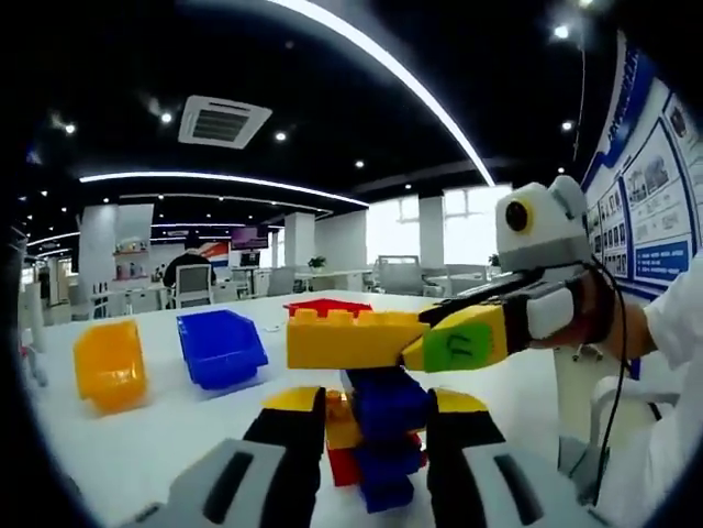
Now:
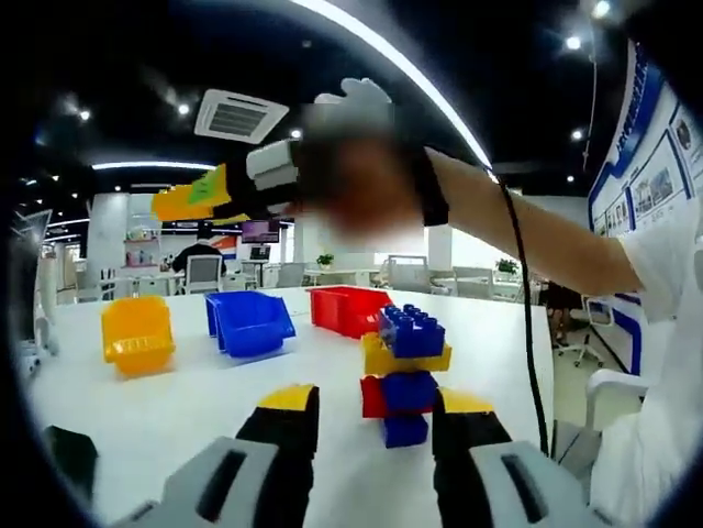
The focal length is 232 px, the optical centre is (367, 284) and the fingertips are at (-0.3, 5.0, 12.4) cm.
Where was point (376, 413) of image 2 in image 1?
[349, 479]
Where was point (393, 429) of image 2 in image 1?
[375, 483]
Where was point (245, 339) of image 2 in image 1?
[215, 370]
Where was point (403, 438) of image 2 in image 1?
[384, 504]
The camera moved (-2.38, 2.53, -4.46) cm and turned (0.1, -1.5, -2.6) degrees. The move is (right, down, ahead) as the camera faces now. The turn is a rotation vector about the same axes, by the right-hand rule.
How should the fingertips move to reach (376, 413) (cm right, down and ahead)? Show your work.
Match in image 1: (349, 479)
Lens distortion: too large to triangulate
Depth by eye ≈ 15.3 cm
Right of the camera ≈ 0.6 cm
Down from the camera ≈ 9.5 cm
From the fingertips = (right, down, depth) − fingertips = (0.6, 9.5, 15.3) − (-0.3, 5.0, 12.4) = (0.9, 4.5, 2.9) cm
Between the fingers? no
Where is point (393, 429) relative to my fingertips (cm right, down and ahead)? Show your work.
Match in image 1: (375, 483)
Lens distortion: too large to triangulate
Depth by eye ≈ 14.3 cm
Right of the camera ≈ 1.9 cm
Down from the camera ≈ 10.4 cm
From the fingertips = (right, down, depth) − fingertips = (1.9, 10.4, 14.3) − (-0.3, 5.0, 12.4) = (2.2, 5.4, 1.9) cm
Between the fingers? no
